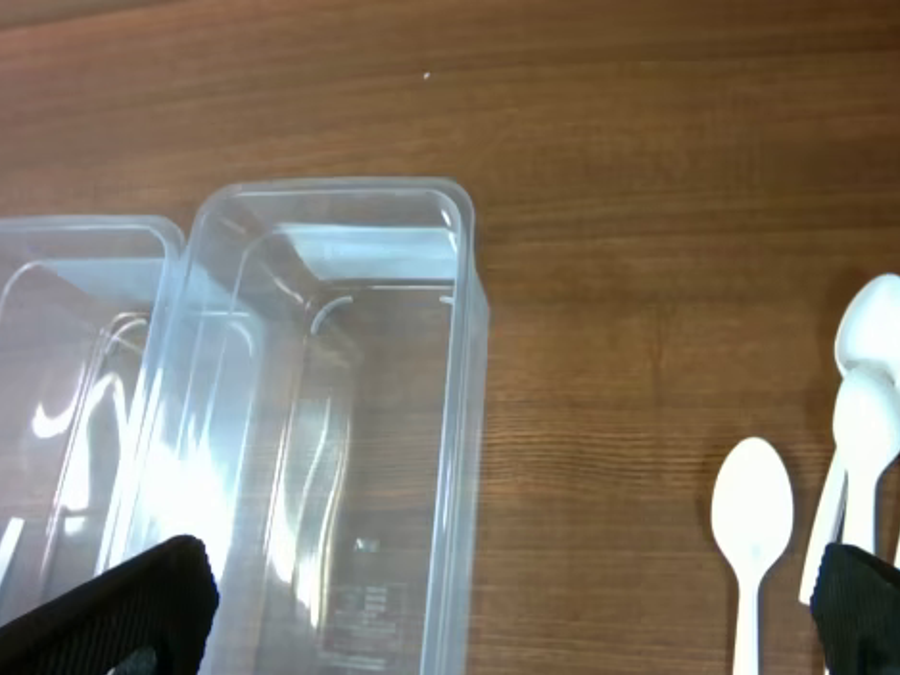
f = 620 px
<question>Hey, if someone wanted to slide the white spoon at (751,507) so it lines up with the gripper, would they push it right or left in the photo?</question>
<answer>left</answer>
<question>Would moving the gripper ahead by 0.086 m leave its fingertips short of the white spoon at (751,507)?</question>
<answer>yes</answer>
